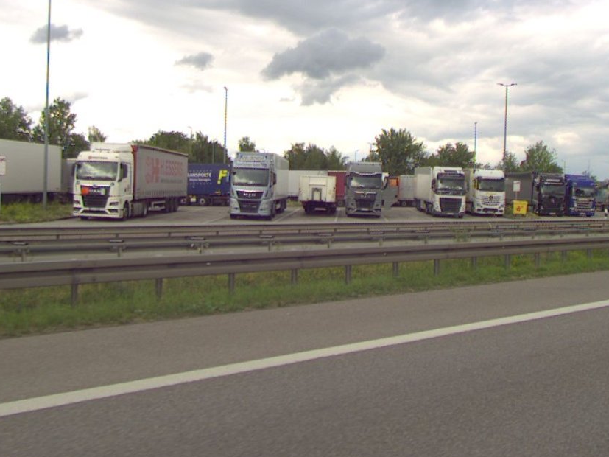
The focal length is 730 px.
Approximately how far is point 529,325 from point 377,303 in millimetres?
2432

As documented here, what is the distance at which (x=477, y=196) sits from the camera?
62.5 metres

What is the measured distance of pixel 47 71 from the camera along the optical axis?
39.4m

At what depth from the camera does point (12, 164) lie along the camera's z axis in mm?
39892

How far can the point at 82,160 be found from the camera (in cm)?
3658

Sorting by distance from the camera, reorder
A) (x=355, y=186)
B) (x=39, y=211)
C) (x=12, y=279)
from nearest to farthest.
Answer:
(x=12, y=279) < (x=39, y=211) < (x=355, y=186)

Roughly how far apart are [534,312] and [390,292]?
2715 millimetres

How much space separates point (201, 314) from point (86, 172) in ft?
94.4

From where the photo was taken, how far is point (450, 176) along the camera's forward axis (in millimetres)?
59287

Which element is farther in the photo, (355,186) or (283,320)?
(355,186)

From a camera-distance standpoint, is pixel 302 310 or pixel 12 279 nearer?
pixel 12 279

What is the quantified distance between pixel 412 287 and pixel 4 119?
72.1m

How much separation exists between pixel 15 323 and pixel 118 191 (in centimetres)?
2884

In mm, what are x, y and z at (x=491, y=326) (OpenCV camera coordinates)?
(2246, 1139, 9093)

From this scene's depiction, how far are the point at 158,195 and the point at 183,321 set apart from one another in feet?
125

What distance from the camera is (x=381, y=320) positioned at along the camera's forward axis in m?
9.39

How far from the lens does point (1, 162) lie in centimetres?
3422

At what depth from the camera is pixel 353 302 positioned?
1098 cm

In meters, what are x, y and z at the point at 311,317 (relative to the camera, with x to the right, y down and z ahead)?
(0.08, 1.10, 9.56)

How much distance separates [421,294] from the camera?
12128 mm

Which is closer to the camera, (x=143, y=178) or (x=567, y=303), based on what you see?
(x=567, y=303)

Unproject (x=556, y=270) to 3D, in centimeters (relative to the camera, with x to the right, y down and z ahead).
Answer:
(552, 89, 1660)

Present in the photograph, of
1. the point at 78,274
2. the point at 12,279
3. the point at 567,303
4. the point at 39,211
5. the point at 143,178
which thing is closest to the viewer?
the point at 12,279
